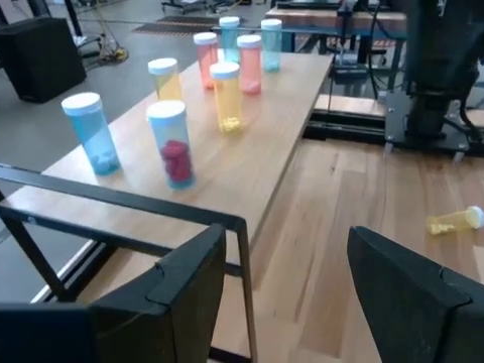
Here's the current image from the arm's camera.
If you traced a finger across the picture starting from its left side, would it hit the yellow bottle at (224,71) after the blue-filled bottle at (83,105)?
a. no
b. yes
b

In the camera image, which side of the blue-filled bottle at (83,105), left or right, is the one farther from the gripper?
a. right
b. left
b

